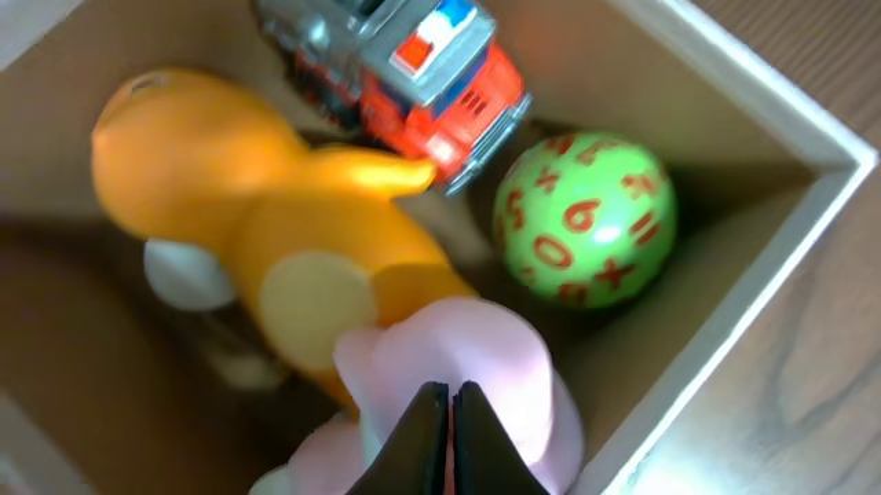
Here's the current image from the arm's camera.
Q1. To put the green ball where the orange duck-like toy is, should it go right or left in the photo? Answer in JSON.
A1. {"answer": "left"}

Q2. In the robot's view, is the green ball wider than 9 cm? Answer in JSON.
A2. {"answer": false}

